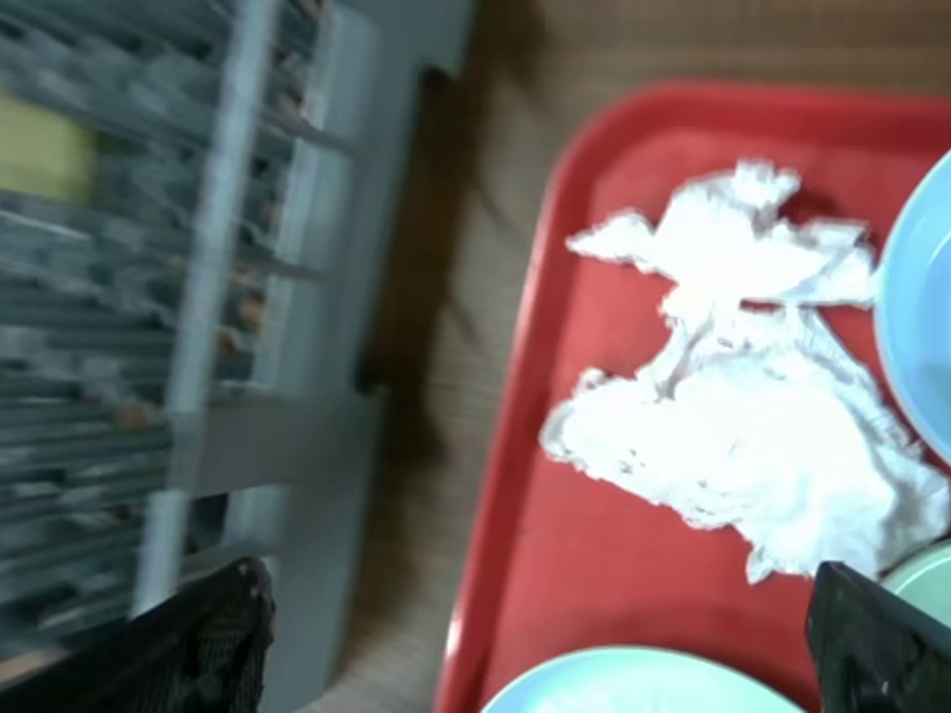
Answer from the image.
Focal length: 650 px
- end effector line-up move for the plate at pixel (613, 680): 2.9 cm to the right, 15.3 cm down
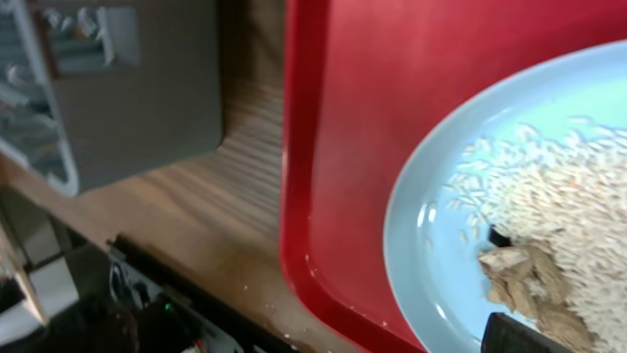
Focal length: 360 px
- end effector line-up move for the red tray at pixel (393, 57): 3.9 cm to the right, 6.0 cm up
